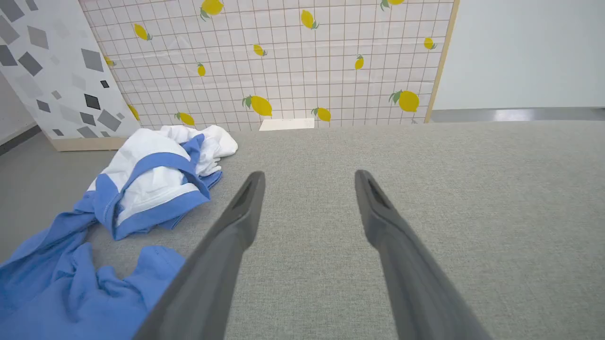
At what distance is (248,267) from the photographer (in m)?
0.242

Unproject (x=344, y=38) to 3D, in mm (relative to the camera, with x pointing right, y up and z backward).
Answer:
(160, 434, -810)

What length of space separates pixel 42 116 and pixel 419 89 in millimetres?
1708

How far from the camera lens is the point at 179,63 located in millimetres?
896

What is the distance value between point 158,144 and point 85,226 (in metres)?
0.139

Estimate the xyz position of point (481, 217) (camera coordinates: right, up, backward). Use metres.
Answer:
(0.210, -0.065, -0.260)

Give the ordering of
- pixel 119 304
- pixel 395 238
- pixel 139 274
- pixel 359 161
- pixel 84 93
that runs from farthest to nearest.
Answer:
pixel 84 93 > pixel 359 161 > pixel 139 274 > pixel 119 304 > pixel 395 238

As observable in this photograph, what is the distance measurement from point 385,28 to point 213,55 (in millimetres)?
626

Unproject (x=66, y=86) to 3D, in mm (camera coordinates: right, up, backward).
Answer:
(-999, 326, -963)

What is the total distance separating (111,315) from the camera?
187mm

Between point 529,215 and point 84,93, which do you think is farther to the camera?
point 84,93

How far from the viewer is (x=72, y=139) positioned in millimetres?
1145

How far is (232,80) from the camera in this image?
930 mm

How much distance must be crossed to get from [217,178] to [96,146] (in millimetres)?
1232

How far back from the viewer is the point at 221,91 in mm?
961

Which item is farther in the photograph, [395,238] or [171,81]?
[171,81]

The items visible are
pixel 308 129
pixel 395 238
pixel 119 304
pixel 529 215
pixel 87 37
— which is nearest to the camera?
pixel 395 238

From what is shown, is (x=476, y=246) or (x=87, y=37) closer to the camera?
(x=476, y=246)

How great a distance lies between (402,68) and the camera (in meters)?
0.854

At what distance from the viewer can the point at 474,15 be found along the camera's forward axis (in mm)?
884

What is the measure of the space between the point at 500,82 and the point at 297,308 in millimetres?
1331

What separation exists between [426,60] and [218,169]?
2.769 ft

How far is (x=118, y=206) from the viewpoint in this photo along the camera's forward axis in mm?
280
